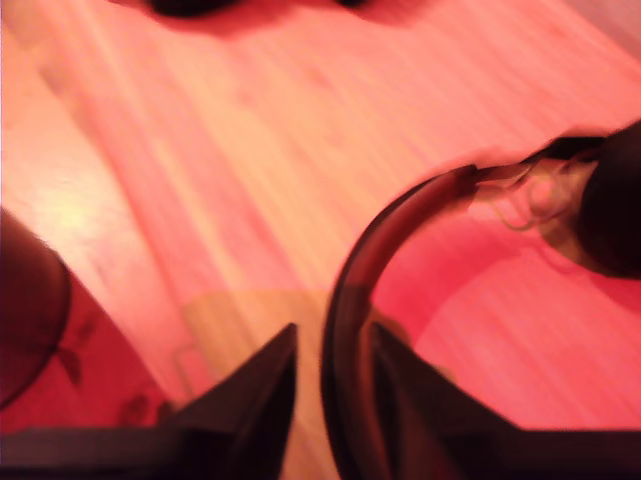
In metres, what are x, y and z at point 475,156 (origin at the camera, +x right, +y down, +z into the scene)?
(0.073, -0.041, 0.225)

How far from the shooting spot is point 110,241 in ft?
1.061

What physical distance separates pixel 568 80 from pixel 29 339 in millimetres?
353

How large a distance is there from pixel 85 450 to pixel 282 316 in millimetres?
131

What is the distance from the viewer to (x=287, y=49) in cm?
25.3

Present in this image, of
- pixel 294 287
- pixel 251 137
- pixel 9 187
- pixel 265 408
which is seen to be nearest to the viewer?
pixel 265 408

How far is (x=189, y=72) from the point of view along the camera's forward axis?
242mm

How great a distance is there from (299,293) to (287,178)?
0.058 m

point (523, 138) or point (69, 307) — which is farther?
point (69, 307)

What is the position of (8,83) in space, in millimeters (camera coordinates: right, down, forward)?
(-266, -131, 381)

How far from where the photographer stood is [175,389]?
30.2cm

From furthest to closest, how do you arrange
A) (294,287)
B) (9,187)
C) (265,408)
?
(9,187) → (294,287) → (265,408)

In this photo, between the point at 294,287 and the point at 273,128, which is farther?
the point at 273,128

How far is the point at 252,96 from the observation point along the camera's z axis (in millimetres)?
236

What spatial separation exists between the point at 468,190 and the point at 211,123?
0.129m

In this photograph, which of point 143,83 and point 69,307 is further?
point 69,307

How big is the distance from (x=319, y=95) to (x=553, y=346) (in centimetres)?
16.1

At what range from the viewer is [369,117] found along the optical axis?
0.234 meters

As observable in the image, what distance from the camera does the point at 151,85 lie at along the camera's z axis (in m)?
0.237

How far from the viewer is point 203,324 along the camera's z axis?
182 millimetres

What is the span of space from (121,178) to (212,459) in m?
0.177

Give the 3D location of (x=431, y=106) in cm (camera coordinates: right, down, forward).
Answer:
(5.5, -7.0, 23.9)

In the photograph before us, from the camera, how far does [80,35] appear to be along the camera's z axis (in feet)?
0.827
